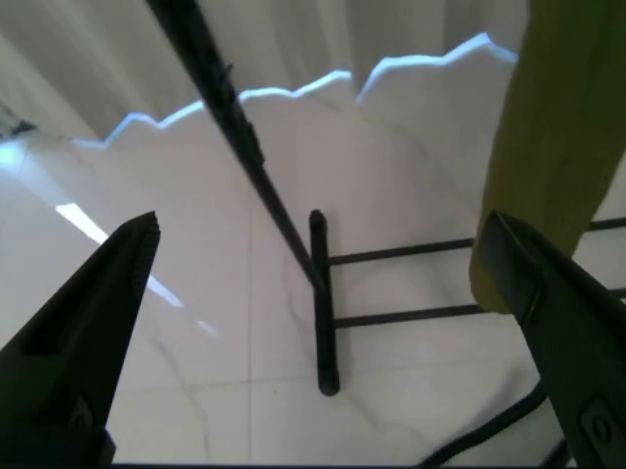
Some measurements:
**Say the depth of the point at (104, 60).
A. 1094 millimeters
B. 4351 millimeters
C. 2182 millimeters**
A

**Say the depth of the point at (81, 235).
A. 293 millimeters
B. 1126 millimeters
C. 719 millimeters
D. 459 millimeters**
B

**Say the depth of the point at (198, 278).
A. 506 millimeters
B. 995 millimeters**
B

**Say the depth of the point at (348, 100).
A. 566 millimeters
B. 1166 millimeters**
B

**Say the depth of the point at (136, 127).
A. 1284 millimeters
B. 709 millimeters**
A

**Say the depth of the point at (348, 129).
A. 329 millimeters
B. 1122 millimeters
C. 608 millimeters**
B

